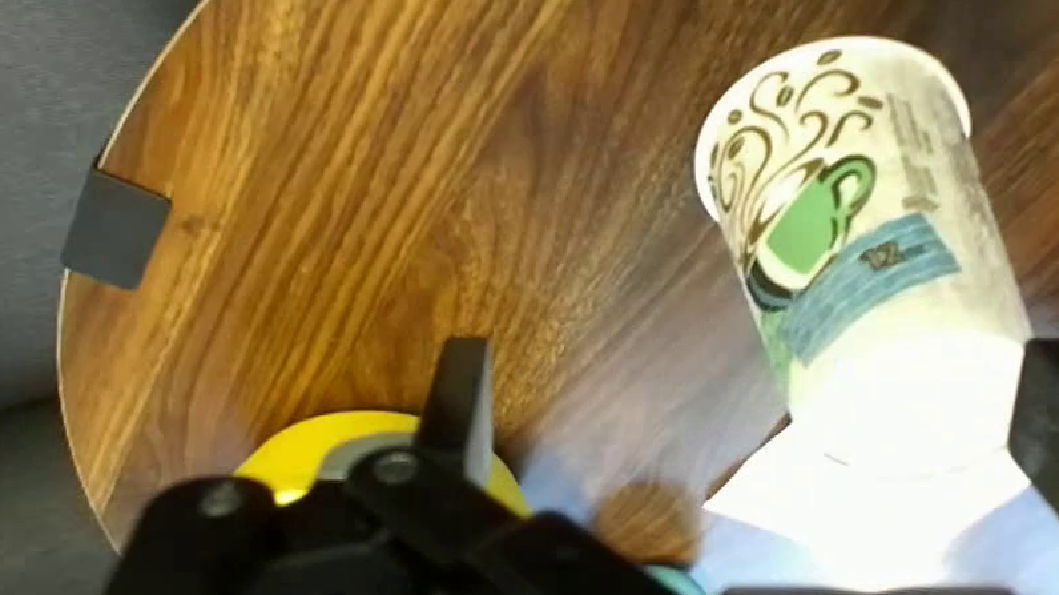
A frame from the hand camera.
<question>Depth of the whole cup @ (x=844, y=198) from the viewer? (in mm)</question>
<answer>It's 260 mm away.</answer>
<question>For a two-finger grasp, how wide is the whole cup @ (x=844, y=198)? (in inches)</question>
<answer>I'd put it at 2.7 in.</answer>
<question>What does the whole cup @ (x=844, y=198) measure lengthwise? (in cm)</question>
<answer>I'd put the whole cup @ (x=844, y=198) at 13.1 cm.</answer>
